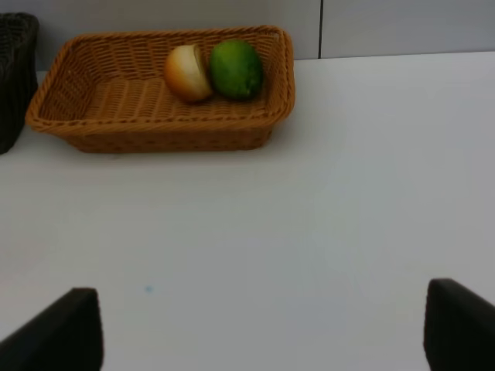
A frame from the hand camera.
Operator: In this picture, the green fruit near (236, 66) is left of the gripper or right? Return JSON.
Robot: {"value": "left"}
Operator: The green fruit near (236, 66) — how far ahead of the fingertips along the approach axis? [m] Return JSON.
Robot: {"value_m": 0.44}
